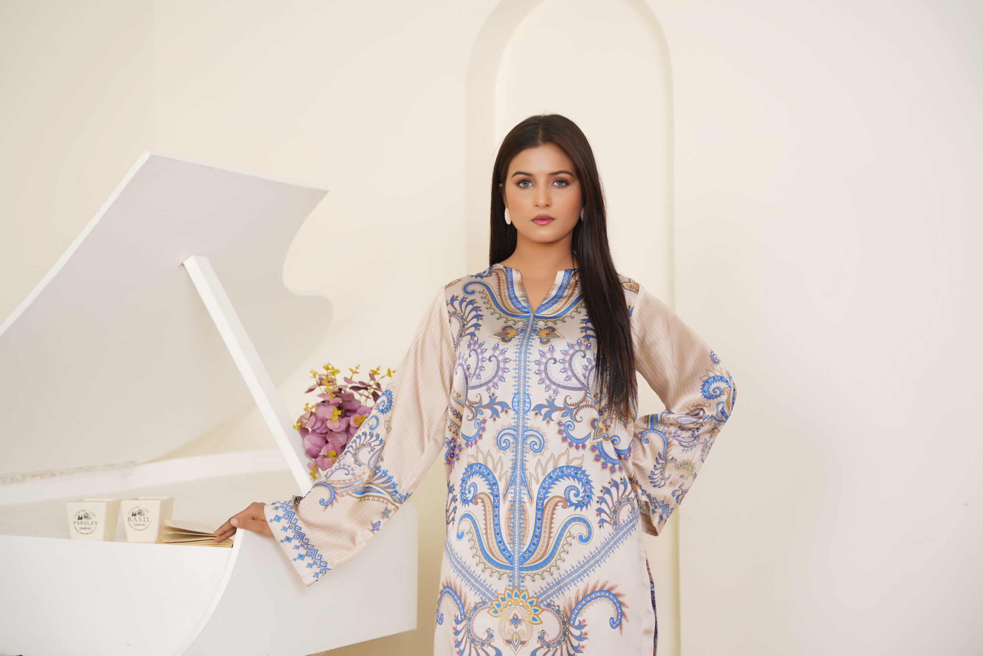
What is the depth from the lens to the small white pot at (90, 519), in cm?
247.4
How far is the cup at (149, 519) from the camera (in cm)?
251.1
